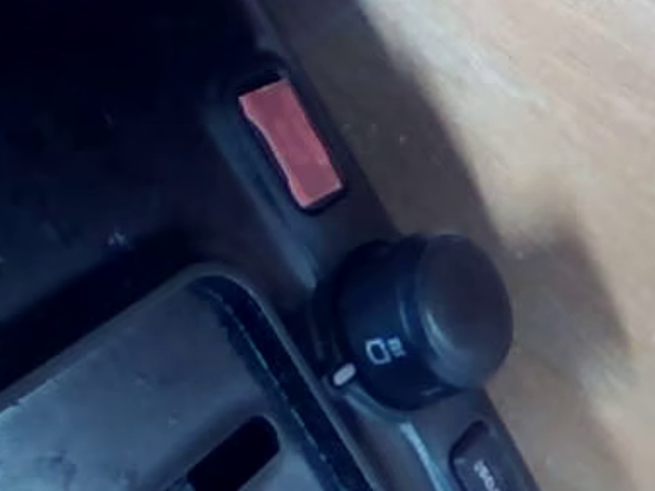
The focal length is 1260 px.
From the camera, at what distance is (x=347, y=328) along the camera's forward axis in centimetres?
26.4

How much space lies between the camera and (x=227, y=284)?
0.825ft

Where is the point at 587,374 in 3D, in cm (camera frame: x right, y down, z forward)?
(6.6, 3.3, 32.4)

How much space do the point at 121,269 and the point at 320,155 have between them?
5.7cm

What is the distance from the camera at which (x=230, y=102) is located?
10.48 inches

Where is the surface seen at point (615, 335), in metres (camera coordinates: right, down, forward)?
(0.071, 0.022, 0.315)

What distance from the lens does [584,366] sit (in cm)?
32.4

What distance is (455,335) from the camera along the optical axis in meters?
0.262

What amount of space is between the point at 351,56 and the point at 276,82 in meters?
0.054

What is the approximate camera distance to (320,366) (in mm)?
263

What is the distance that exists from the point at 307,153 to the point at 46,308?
71 millimetres

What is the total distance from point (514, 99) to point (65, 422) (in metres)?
0.135

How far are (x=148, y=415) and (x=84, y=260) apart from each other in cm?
2.9

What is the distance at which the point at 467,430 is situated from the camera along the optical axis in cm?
28.6

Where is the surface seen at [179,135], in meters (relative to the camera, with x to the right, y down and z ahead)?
(-0.027, -0.021, 0.257)

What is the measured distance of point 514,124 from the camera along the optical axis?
306 millimetres

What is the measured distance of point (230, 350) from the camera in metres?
0.252
